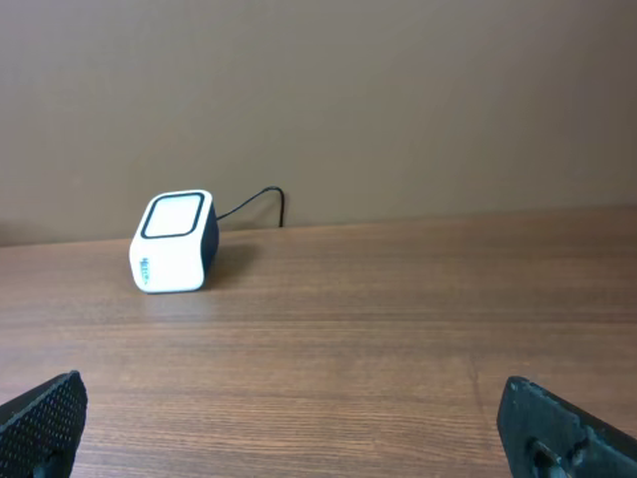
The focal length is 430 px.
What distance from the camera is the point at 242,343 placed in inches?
16.11

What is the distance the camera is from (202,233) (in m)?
0.498

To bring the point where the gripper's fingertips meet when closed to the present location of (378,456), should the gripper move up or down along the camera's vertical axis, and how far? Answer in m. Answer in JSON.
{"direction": "down", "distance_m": 0.109}

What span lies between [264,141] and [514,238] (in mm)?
345

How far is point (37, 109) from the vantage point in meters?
0.602

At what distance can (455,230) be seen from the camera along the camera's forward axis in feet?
1.887

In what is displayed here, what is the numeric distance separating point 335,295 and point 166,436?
0.715 ft

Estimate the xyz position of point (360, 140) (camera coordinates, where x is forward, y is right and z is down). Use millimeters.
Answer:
(583, 55, -133)

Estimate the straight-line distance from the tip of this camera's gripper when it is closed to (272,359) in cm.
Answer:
30.1

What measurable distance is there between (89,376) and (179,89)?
1.245ft

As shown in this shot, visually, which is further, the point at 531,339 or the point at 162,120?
the point at 162,120

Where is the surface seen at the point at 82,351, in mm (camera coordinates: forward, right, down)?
(421, -239, 114)

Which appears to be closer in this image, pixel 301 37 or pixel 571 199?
pixel 301 37

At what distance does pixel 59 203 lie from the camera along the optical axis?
674 millimetres

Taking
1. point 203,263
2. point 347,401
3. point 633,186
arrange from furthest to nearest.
point 633,186 > point 203,263 > point 347,401

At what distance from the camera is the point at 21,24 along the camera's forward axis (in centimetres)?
54.9

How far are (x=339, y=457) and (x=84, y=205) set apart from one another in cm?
58.1

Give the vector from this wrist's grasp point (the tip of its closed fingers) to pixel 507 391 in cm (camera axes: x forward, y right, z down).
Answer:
(0.1, 4.7, -0.2)

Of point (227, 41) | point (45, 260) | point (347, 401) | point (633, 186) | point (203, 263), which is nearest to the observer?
point (347, 401)

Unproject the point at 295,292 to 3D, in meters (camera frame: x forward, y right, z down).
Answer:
(0.480, -0.027, 0.060)

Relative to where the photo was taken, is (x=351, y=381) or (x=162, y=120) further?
(x=162, y=120)

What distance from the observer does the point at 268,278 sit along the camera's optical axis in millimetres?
515

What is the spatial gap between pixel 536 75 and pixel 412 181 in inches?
7.57

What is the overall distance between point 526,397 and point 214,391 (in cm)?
31.3

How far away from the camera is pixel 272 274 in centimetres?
52.4

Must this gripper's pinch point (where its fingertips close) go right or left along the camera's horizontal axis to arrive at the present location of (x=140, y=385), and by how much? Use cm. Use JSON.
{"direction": "left", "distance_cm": 15.1}

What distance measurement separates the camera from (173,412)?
0.339 meters
